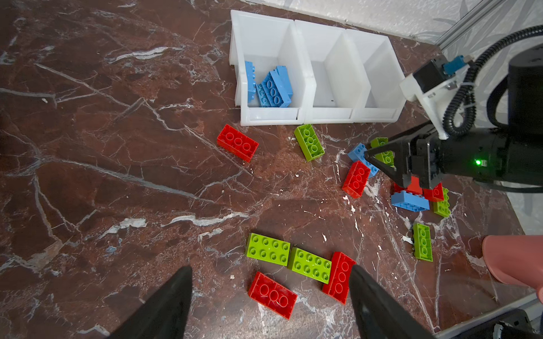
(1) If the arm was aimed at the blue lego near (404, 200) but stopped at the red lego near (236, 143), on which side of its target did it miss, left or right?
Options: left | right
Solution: left
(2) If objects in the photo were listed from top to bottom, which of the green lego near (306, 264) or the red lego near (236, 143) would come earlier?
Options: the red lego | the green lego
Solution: the red lego
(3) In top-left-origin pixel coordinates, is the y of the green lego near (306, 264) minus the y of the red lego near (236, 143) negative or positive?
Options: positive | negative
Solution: positive
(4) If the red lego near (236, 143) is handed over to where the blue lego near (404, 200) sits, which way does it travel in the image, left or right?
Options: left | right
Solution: right
